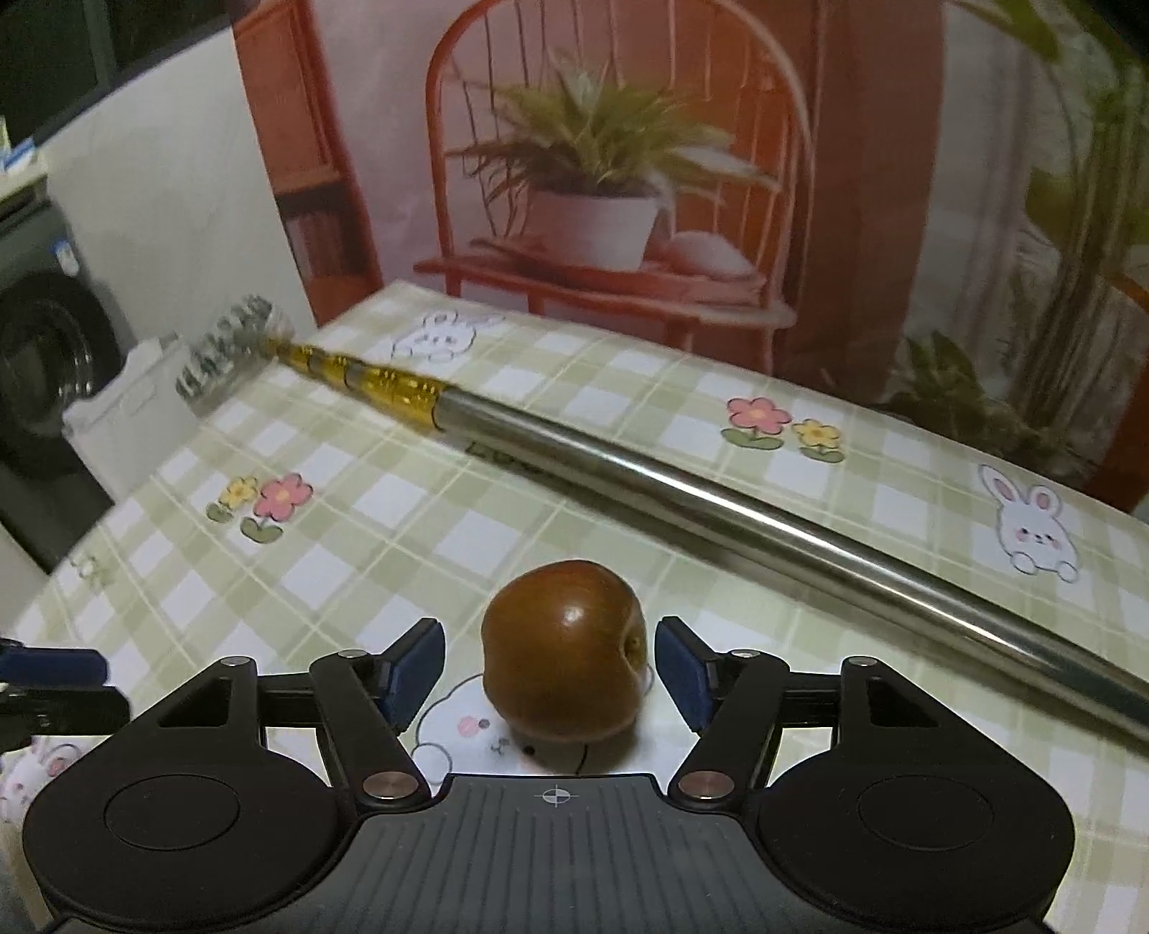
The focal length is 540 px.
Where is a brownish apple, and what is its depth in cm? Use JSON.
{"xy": [564, 630], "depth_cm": 17.0}
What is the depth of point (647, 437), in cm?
31.5
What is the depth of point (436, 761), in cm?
19.7
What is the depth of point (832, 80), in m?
0.293
